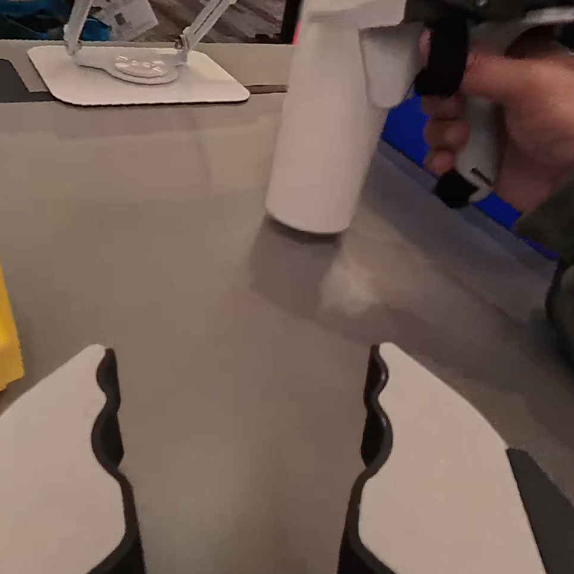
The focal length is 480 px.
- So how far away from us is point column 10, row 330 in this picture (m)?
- 0.198 metres
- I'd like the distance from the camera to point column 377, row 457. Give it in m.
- 0.094 metres
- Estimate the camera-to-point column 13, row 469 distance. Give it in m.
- 0.075 metres
